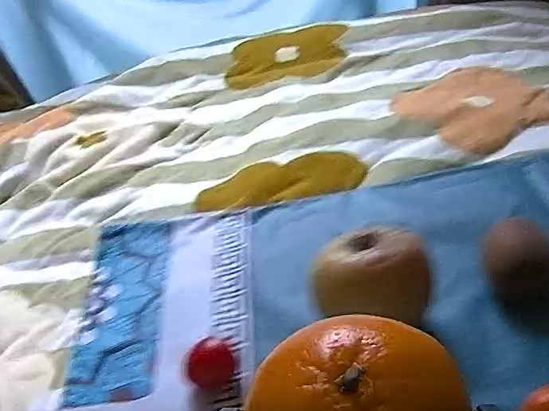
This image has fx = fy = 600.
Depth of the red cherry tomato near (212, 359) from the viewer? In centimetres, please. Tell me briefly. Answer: That's 33.2 centimetres.
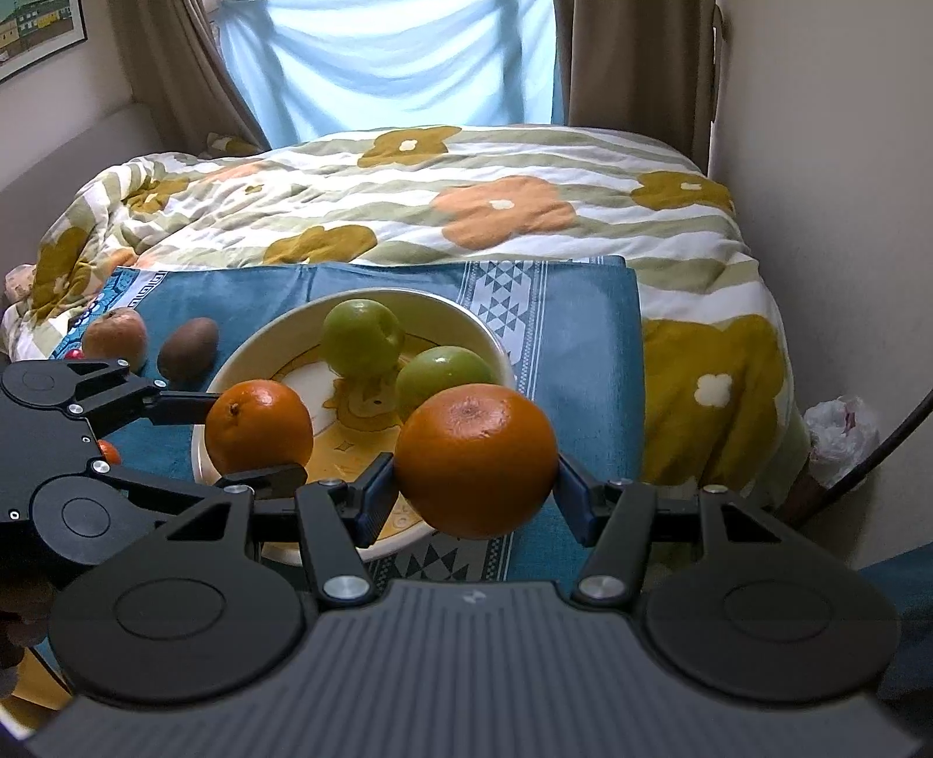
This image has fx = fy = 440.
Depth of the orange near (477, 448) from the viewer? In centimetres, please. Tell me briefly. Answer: That's 11.7 centimetres.
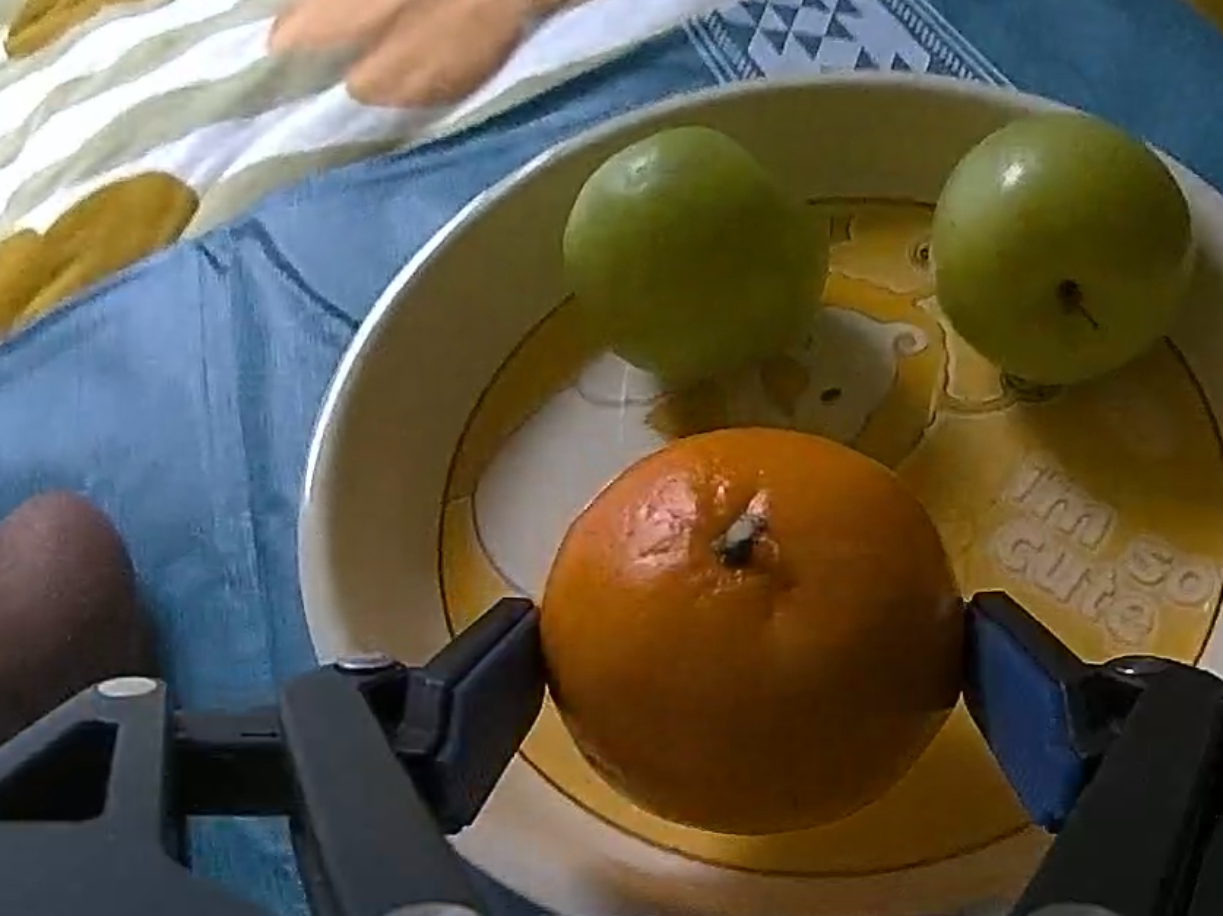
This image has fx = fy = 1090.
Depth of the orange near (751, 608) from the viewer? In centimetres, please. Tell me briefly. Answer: That's 12.6 centimetres.
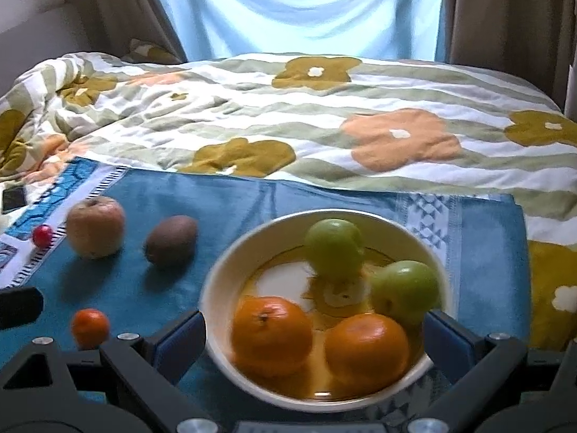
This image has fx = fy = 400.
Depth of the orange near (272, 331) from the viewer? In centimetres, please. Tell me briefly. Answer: That's 25.3 centimetres.
